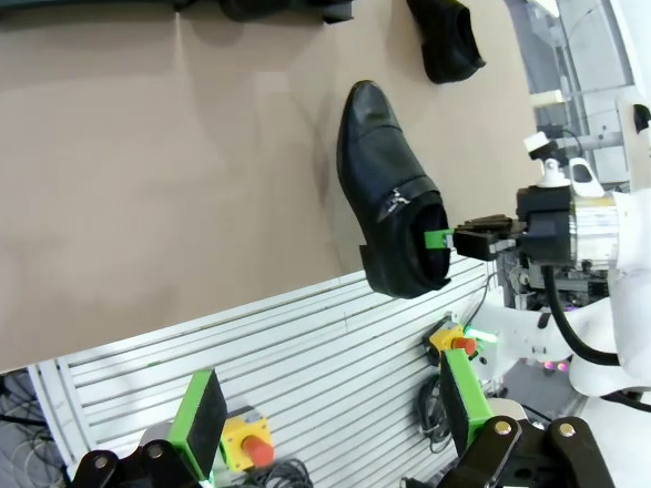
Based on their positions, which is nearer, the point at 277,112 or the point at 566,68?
the point at 277,112

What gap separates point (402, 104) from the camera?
622mm

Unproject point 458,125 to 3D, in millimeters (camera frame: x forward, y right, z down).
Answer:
(714, 251, -225)

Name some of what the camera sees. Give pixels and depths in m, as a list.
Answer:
- shoe [395, 204]: 0.443 m

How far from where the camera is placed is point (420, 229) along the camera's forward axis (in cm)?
46.7

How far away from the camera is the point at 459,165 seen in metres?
0.712

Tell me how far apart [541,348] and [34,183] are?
938 millimetres

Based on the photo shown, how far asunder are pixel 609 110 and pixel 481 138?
11.314 feet

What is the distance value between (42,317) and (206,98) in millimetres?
300

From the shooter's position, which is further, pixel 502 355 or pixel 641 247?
pixel 502 355

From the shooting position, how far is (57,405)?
0.436m

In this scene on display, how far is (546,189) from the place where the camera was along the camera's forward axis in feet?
1.267

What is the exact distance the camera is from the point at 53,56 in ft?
1.063

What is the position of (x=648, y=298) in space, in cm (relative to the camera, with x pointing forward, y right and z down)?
(33.4, 35.0, 5.7)

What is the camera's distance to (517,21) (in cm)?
281.6

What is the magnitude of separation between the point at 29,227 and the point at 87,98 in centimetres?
14.6

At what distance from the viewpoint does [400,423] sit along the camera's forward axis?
2.695 ft

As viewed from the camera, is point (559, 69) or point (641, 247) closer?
point (641, 247)
